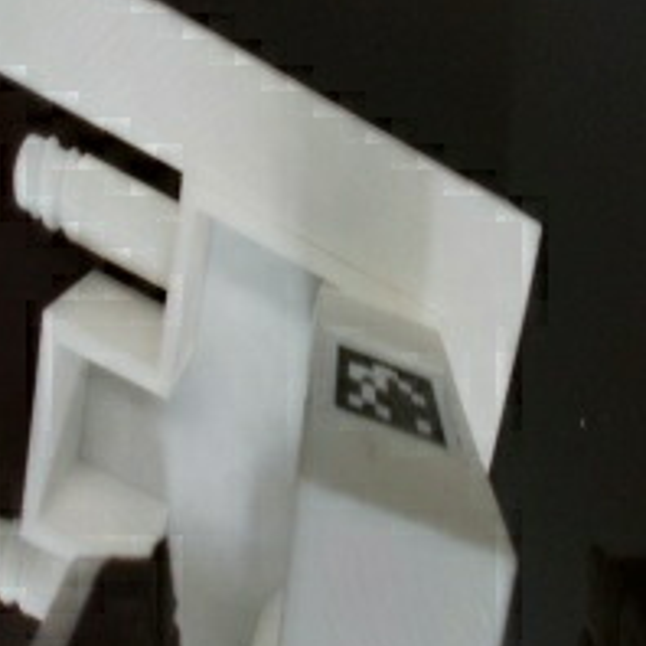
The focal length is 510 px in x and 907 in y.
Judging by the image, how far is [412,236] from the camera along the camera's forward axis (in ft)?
0.437

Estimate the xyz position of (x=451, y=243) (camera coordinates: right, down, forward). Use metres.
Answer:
(0.034, -0.012, 0.133)

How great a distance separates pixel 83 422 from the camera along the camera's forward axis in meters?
0.173

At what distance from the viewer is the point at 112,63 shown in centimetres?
12.9

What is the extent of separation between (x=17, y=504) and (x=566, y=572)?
0.188 metres

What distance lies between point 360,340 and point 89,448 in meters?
0.106

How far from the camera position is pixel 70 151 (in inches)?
5.86

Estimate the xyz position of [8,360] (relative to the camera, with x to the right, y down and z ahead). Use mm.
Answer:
(-102, 7, 172)

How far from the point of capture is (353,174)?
131 mm

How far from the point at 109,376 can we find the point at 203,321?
0.033 m

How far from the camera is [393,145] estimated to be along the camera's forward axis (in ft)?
0.427

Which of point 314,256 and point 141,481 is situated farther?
point 141,481

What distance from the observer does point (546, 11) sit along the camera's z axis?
151 millimetres

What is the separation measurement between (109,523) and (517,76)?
0.146 m

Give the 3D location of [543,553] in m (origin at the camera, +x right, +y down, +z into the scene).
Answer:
(0.076, 0.045, 0.176)

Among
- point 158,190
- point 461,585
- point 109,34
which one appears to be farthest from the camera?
point 158,190

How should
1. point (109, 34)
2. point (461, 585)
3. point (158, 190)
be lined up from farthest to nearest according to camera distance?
point (158, 190) > point (109, 34) > point (461, 585)

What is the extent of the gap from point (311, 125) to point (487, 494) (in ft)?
0.236

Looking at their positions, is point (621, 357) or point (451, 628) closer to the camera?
point (451, 628)

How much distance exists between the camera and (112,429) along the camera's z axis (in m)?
0.173

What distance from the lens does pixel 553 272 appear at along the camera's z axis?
0.533 ft

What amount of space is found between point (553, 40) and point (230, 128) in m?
0.097
